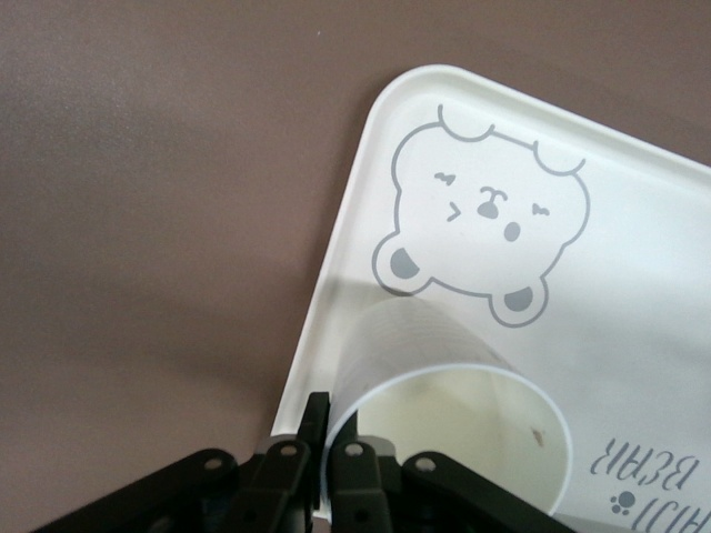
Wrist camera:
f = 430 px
Compare the depth of the tray at 622,278 and the surface at 254,489. Which is farther?
The tray at 622,278.
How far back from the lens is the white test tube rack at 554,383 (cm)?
Not in this picture.
